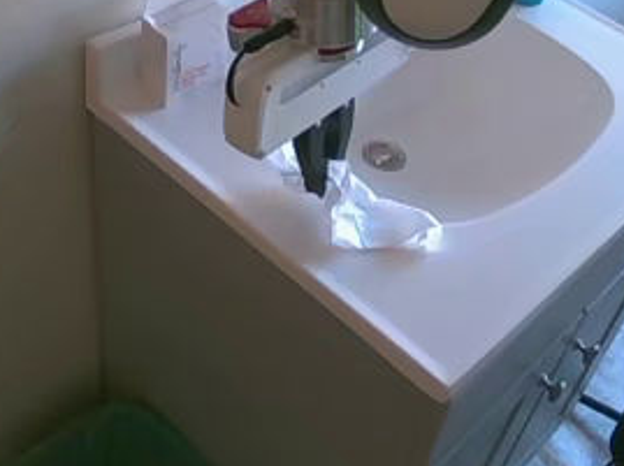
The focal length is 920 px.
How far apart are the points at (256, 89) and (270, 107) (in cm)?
2.4
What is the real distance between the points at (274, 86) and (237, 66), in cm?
3.5
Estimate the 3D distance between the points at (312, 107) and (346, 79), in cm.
4.2
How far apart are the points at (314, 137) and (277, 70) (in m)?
0.11
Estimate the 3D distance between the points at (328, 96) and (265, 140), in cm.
7.2
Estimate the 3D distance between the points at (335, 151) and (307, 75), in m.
0.12
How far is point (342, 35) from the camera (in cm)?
68.3
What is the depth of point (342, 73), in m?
0.74
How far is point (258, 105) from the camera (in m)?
0.68
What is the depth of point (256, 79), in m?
0.67
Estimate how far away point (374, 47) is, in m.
0.76
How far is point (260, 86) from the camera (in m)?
0.67
